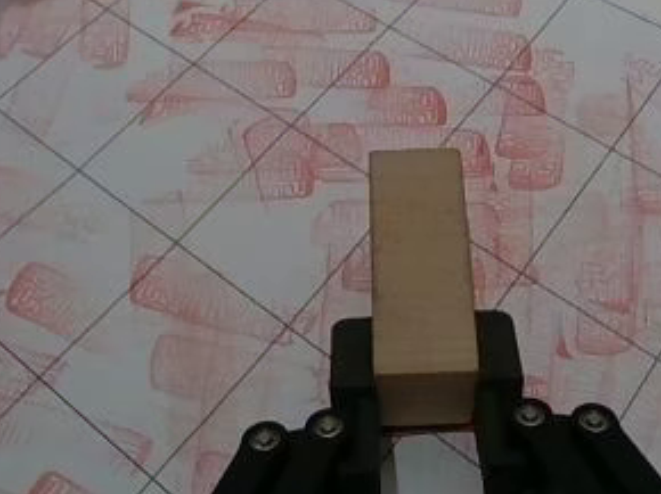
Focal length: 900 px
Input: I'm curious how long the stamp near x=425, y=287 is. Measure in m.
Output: I'd guess 0.05 m.
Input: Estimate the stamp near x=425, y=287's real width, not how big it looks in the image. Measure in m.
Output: That'd be about 0.02 m.
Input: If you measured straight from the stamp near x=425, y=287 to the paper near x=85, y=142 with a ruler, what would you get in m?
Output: It's about 0.10 m.
